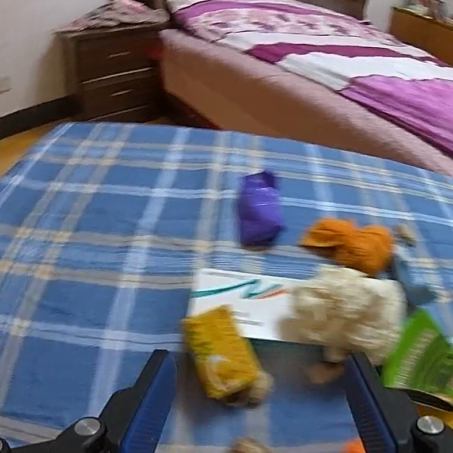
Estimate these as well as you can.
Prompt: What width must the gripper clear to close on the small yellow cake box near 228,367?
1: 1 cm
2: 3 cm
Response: 2: 3 cm

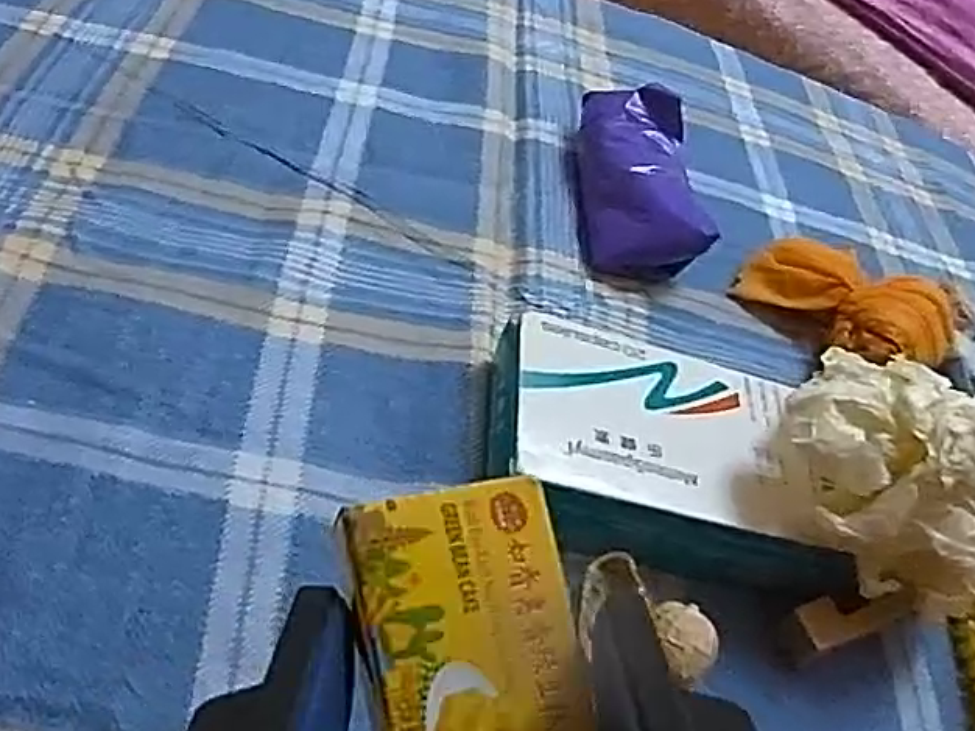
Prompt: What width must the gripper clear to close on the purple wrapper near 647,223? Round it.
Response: 3 cm

